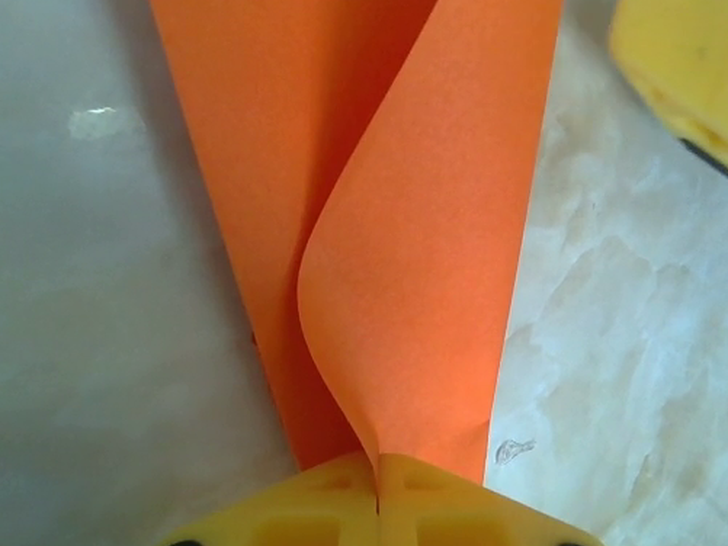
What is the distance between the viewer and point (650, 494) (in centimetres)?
18.6

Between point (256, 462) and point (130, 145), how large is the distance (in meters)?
0.052

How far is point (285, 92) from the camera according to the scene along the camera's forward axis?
7.5cm

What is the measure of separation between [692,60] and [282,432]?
0.280ft

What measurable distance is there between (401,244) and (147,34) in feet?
0.152

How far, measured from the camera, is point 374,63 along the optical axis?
3.20 inches

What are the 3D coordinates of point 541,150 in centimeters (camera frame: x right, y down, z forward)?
(3.5, -2.4, 11.2)

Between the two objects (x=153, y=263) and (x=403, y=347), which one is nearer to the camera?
(x=153, y=263)

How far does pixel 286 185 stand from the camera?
7.9cm

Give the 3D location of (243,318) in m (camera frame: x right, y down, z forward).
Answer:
(-0.017, 0.007, 0.083)

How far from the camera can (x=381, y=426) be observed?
0.320ft

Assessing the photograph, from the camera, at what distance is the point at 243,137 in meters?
0.074

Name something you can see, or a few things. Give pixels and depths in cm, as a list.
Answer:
- paper plane (406,211): 9.0 cm

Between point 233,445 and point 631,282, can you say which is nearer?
point 233,445

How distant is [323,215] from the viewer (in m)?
0.082

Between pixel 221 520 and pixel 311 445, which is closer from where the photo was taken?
pixel 221 520

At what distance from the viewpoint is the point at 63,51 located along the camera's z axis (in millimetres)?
62

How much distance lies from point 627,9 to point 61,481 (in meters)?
0.107
